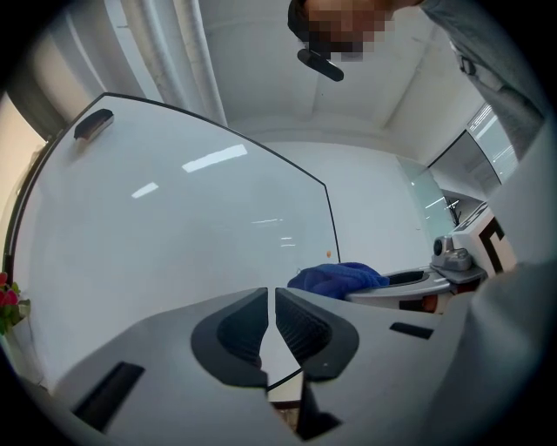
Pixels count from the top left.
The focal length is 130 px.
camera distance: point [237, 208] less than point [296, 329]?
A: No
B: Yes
A
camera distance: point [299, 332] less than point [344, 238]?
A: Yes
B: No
A
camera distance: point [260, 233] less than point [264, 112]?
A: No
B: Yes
B
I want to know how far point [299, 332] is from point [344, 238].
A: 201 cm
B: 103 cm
B
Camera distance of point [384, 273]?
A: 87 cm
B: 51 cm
A
